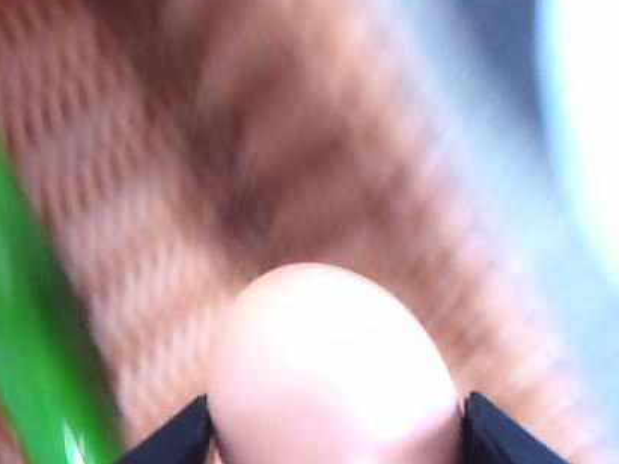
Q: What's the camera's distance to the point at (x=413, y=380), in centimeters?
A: 11.3 cm
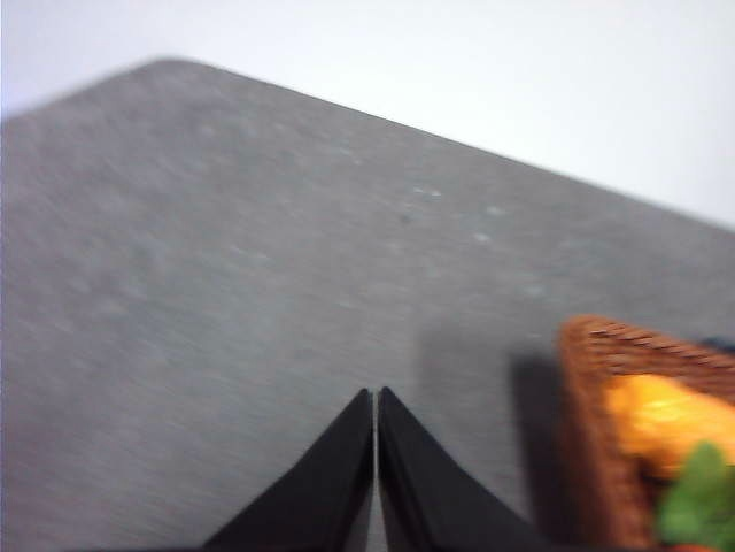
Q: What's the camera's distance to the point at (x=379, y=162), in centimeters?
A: 59.0 cm
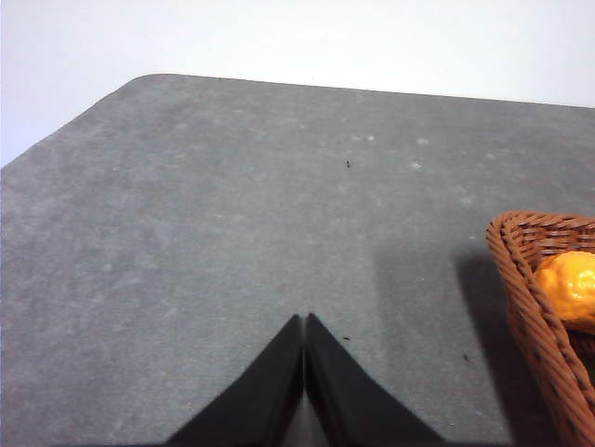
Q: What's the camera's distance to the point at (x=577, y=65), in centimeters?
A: 68.5 cm
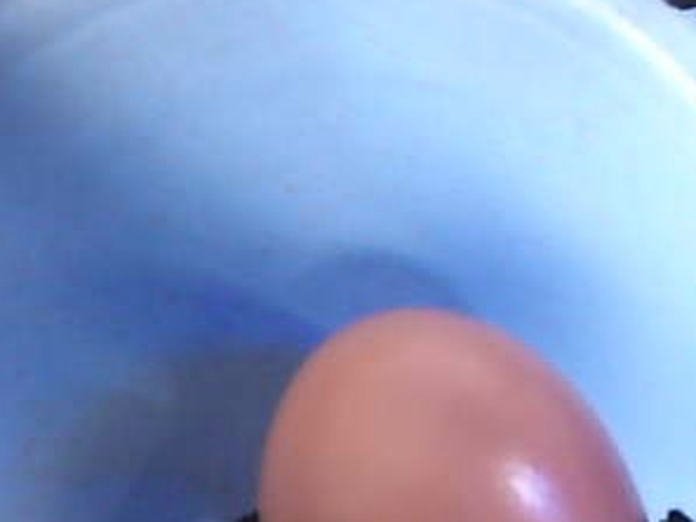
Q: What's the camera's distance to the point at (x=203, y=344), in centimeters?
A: 14.6 cm
